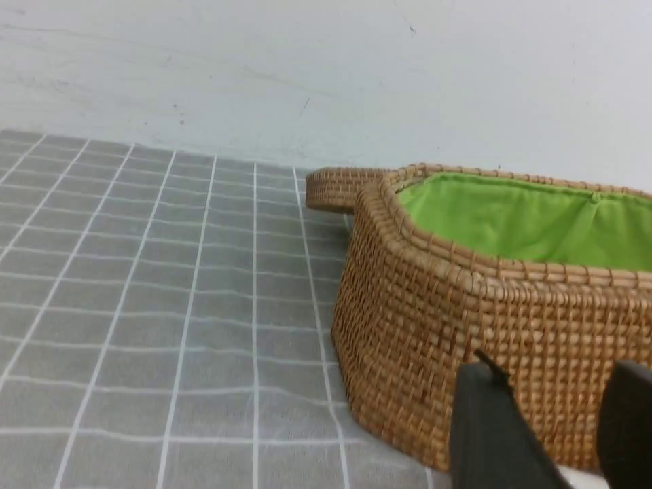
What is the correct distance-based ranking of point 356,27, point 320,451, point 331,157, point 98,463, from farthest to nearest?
point 331,157
point 356,27
point 320,451
point 98,463

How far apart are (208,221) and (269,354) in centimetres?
21.4

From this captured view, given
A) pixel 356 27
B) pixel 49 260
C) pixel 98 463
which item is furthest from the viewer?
pixel 356 27

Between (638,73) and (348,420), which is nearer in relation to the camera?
(348,420)

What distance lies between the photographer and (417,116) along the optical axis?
2.515 feet

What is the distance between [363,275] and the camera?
0.378m

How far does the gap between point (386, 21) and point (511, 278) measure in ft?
1.554

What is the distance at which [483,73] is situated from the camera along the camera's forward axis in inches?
29.36

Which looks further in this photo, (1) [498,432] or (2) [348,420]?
(2) [348,420]

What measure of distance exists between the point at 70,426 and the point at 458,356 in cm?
21.3

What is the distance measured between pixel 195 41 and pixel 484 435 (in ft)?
2.248

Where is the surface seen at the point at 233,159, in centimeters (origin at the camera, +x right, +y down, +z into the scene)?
(-11.7, -10.7, 77.5)

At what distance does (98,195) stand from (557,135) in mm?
563

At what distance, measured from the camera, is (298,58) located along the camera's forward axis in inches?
28.27

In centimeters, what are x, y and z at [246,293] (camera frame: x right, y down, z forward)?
(-6.4, 4.0, 49.2)

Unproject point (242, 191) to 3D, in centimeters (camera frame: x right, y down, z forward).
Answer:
(-9.4, -6.0, 69.0)

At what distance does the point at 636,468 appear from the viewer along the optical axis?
106 mm

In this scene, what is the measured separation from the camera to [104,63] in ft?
2.300

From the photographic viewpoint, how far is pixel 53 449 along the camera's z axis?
31.5cm

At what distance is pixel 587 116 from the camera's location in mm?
786

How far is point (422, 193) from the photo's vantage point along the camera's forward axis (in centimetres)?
44.9

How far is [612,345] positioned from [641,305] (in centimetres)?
2.7

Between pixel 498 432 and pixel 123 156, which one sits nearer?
pixel 498 432
